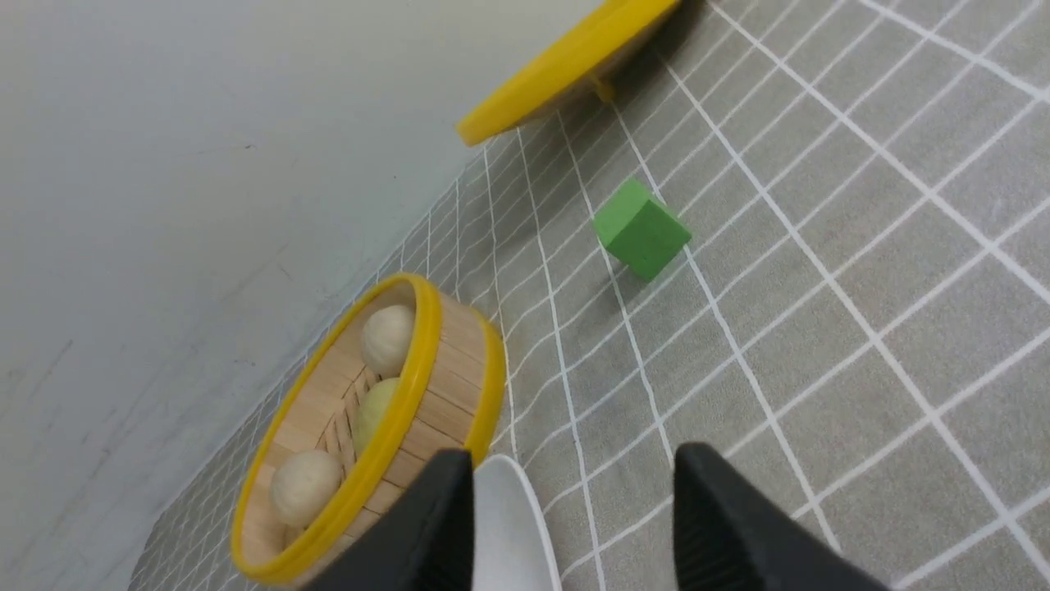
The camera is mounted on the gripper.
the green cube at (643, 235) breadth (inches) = 1.9
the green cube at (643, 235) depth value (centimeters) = 38.8
